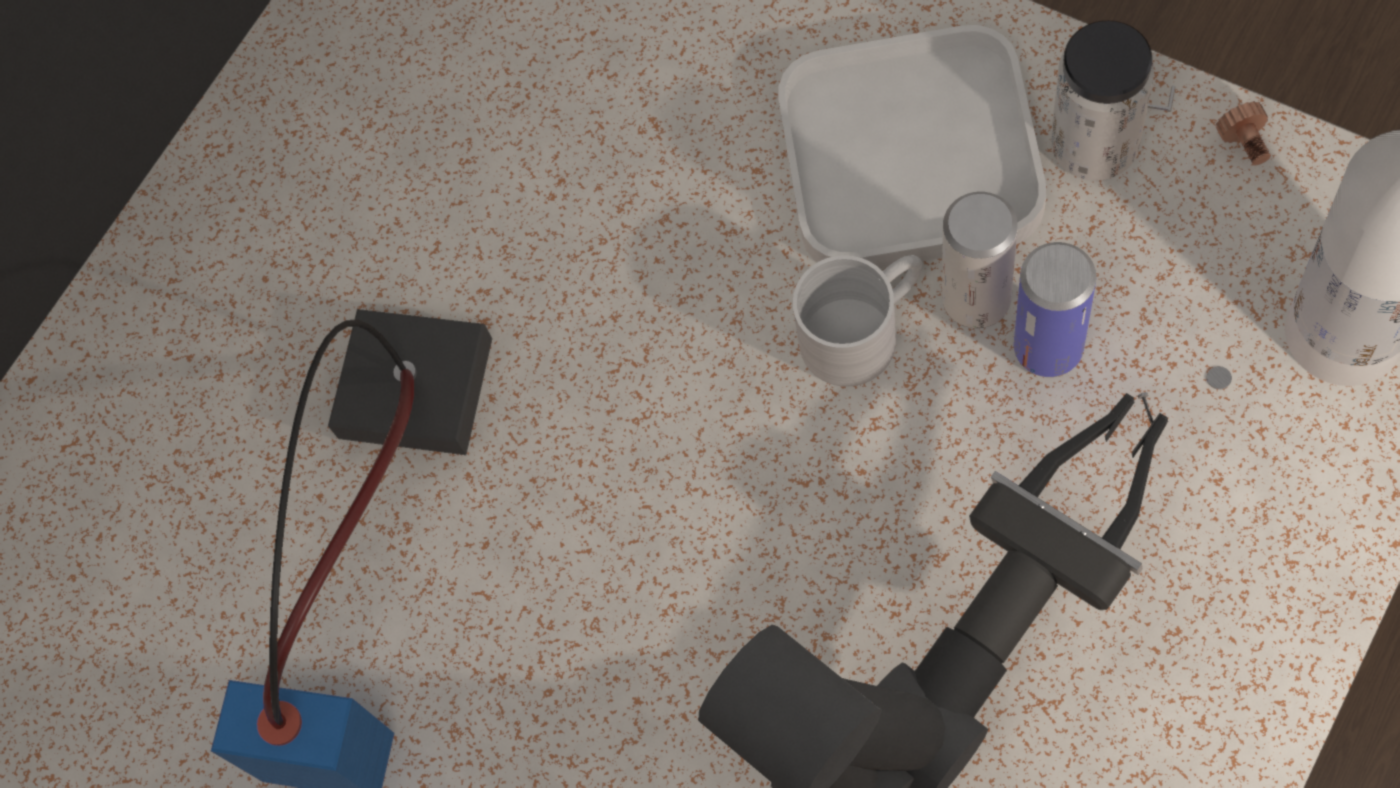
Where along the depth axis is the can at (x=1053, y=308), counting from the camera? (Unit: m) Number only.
1.4
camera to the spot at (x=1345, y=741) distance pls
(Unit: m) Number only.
2.0
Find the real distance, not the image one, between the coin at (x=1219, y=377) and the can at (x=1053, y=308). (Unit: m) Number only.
0.2
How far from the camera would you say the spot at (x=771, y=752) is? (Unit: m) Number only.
1.0
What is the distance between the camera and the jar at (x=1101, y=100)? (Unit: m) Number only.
1.5
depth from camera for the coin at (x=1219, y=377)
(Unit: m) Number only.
1.5
